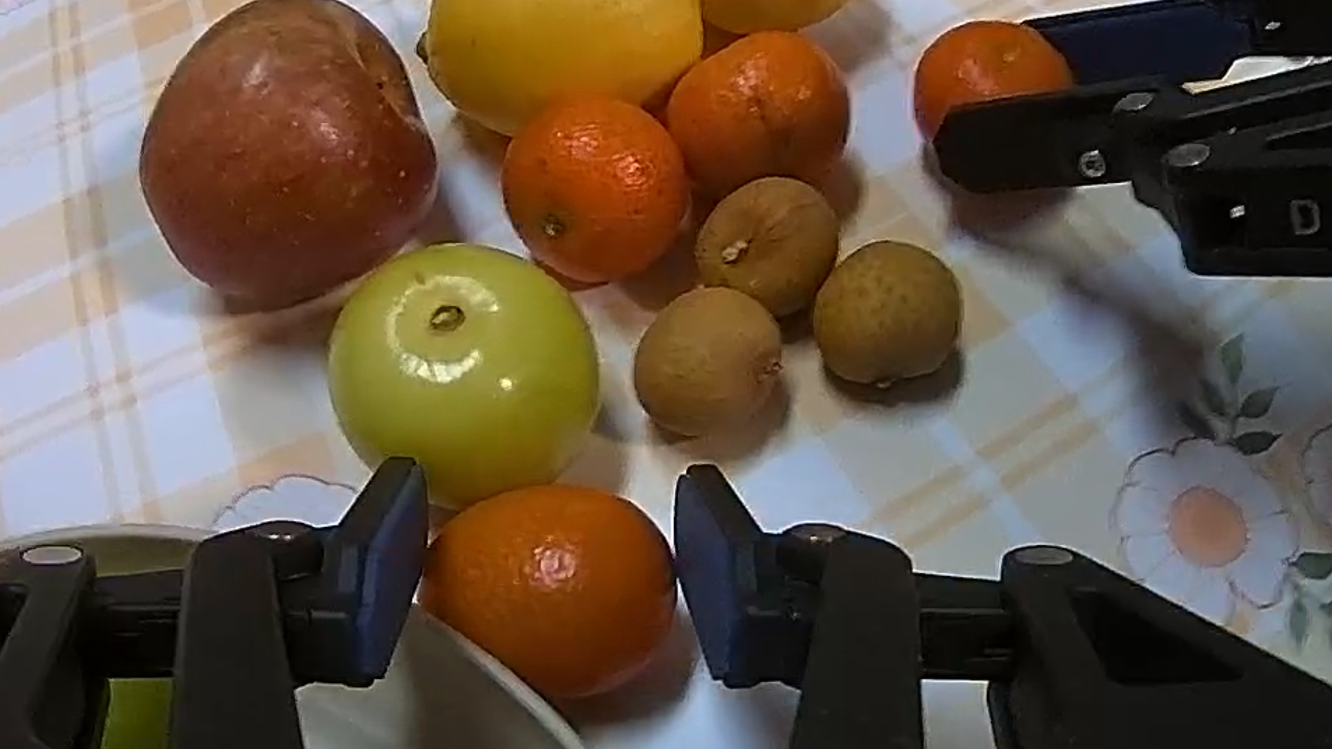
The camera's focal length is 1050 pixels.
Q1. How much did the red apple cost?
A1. Can't tell from the photo.

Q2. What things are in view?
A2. A red apple, orange citrus fruits, yellow fruits, a round green fruit, small brown fruits, a pale dish, gripper jaws and a patterned tablecloth.

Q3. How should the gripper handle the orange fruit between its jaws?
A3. Close the jaws slowly and grip it gently so the soft fruit isn't crushed.

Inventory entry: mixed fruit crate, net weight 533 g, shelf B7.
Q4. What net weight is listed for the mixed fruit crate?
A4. 533 g

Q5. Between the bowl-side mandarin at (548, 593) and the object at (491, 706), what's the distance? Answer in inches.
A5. 0.7

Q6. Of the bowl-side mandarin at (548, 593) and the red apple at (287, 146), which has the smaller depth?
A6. bowl-side mandarin

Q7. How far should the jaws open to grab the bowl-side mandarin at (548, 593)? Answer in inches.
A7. 1.4

